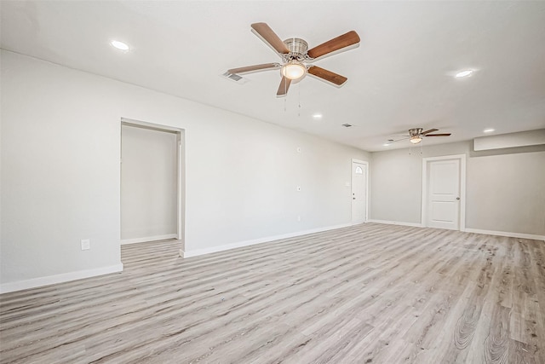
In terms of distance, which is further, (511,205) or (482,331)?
(511,205)

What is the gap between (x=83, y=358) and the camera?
1627 mm

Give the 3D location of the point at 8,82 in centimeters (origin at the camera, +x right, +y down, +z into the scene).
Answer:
(-305, -115, 262)

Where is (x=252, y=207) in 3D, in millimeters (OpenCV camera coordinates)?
(-440, 561, 5004)

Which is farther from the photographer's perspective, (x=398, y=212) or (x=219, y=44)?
(x=398, y=212)

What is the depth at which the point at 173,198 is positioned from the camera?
19.0 feet

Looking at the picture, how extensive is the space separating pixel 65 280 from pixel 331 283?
135 inches

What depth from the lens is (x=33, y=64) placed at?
276 centimetres

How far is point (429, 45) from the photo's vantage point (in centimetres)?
237

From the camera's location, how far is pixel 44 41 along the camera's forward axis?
243 centimetres

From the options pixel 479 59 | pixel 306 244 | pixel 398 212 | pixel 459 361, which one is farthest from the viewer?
pixel 398 212

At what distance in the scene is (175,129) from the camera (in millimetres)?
3982

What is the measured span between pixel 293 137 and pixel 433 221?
5578 millimetres

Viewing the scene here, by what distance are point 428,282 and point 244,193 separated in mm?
3414

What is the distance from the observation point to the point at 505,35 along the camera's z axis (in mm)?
2186

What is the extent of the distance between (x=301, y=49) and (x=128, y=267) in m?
3.85

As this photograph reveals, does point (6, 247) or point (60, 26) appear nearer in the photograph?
point (60, 26)

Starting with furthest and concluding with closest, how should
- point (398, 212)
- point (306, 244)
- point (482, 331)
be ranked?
point (398, 212) > point (306, 244) > point (482, 331)

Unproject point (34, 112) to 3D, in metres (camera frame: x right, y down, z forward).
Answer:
(-2.90, -0.84, 2.78)

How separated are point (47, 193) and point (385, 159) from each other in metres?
9.20

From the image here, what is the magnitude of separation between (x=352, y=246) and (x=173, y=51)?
463 cm

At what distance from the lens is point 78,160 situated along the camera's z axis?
304 cm

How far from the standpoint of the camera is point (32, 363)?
158cm
